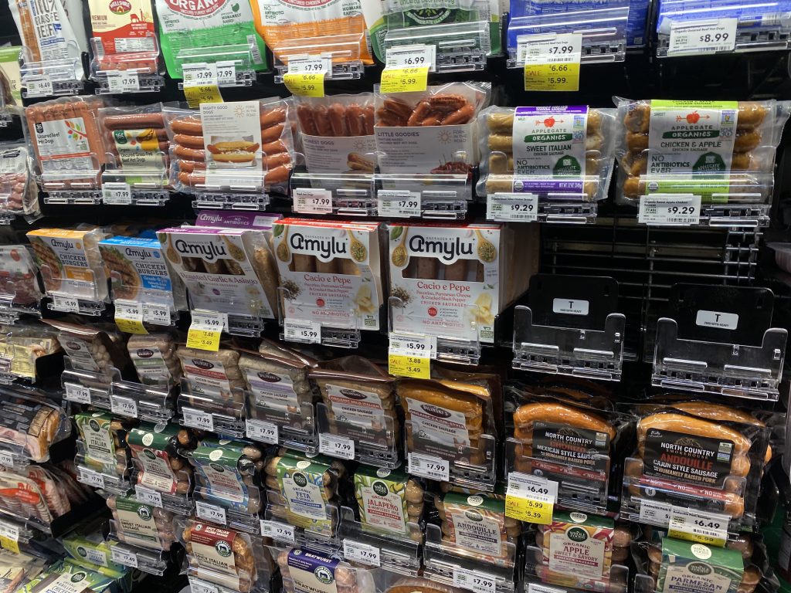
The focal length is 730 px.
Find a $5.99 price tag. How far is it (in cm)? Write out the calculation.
Pixel: (551, 62)
Edges: (519, 58), (579, 64)
Apparent size = √((579 - 519)² + (64 - 58)²) = 60 px
Physical size ≈ 7.2 cm
Distance from the camera = focal length × physical size / apparent size = 730 × 7.2 / 60 = 87.6 cm
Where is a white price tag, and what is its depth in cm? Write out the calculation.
Pixel: (702, 36)
Edges: (670, 40), (735, 32)
Apparent size = √((735 - 670)² + (40 - 32)²) = 65 px
Physical size ≈ 7.4 cm
Distance from the camera = focal length × physical size / apparent size = 730 × 7.4 / 65 = 83.1 cm
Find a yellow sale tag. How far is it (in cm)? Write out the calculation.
Pixel: (404, 79)
Edges: (381, 83), (428, 76)
Apparent size = √((428 - 381)² + (83 - 76)²) = 48 px
Physical size ≈ 6.0 cm
Distance from the camera = focal length × physical size / apparent size = 730 × 6.0 / 48 = 91.2 cm
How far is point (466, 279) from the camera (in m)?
0.999
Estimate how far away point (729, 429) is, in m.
0.941
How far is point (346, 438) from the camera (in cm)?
117.5
